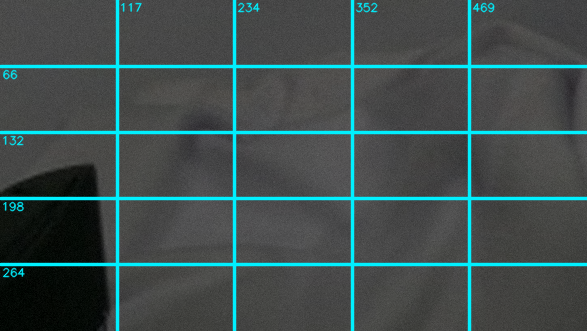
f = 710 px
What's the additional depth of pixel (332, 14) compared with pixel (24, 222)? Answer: It's 15.6 cm deeper.
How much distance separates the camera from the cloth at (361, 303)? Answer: It's about 11.6 cm away.
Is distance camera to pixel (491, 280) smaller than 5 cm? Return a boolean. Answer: false
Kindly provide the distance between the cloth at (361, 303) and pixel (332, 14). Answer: That's roughly 14.0 cm.
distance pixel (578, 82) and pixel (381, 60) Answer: About 5.6 cm, straight-line.
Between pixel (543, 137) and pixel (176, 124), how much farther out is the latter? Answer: Pixel (176, 124) is farther by 3.6 cm.
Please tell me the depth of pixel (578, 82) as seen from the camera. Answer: Around 14.0 cm.
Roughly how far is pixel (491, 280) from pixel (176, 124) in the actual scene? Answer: I get 8.1 cm.
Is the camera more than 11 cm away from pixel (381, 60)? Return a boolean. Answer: true
